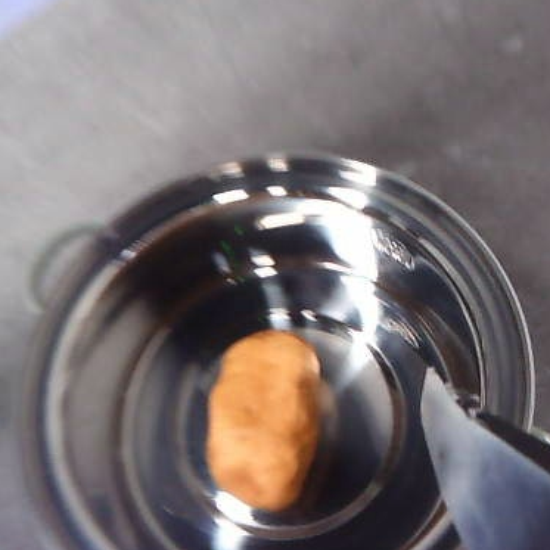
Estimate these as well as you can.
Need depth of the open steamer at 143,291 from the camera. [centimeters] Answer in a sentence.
The open steamer at 143,291 has a depth from the camera of 38.7 centimeters.
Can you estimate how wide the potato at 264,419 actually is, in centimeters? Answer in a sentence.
The estimated width of the potato at 264,419 is 5.9 centimeters.
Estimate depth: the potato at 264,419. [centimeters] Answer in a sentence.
The potato at 264,419 appears at a camera distance of 32.5 centimeters.
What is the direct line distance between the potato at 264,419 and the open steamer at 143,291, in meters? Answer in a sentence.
A straight line from the potato at 264,419 to the open steamer at 143,291 would be 0.109 meters long.
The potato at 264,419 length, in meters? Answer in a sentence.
The object referred to as the potato at 264,419 is roughly 0.090 meters long.
